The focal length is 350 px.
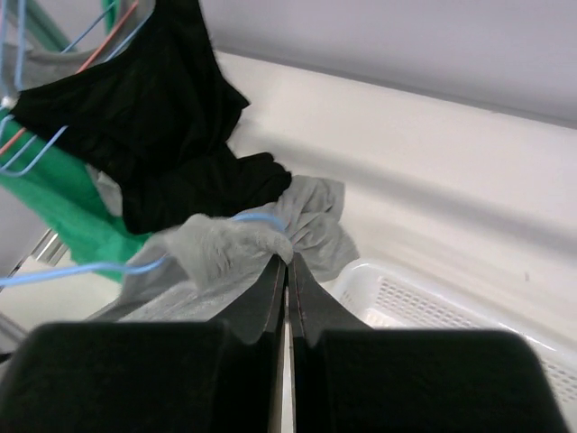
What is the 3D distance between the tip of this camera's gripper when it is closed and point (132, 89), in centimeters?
37.0

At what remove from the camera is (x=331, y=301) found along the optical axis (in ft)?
0.304

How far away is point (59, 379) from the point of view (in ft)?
0.103

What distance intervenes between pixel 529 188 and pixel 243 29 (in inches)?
25.87

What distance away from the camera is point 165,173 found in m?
0.546

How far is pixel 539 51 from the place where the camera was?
54.0 cm

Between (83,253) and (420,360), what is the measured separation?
57.4 cm

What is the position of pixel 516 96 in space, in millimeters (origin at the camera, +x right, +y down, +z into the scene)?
(402, -220, 617)

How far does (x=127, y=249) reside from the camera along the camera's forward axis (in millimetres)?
532

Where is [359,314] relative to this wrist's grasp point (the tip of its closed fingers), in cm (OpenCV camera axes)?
(10.3, 11.8, 36.2)

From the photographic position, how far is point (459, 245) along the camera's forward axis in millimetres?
544

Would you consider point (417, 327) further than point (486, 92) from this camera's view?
No

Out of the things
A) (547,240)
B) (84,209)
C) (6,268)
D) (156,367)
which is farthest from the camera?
(6,268)

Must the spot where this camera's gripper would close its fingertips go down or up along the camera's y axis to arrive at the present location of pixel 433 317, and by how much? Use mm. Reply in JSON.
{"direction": "down", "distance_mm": 107}

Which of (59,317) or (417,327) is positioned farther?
(59,317)

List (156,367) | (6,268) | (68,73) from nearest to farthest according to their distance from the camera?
(156,367), (68,73), (6,268)

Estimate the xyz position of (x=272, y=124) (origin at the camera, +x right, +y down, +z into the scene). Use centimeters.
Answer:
(-3.5, -19.7, 72.0)

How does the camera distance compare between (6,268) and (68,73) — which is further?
(6,268)

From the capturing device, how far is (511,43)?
1.799ft

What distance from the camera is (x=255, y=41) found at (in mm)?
797

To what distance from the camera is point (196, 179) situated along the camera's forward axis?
56.2 cm

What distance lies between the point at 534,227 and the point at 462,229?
105 mm

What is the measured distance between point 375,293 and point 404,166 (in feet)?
0.846

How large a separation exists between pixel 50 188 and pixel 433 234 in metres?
0.545

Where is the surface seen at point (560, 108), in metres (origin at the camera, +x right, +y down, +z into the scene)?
(0.465, -0.193, 0.598)

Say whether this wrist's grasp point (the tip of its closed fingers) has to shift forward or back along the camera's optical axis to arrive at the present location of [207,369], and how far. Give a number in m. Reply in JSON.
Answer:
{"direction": "back", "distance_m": 0.117}

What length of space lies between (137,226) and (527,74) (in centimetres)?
66.7
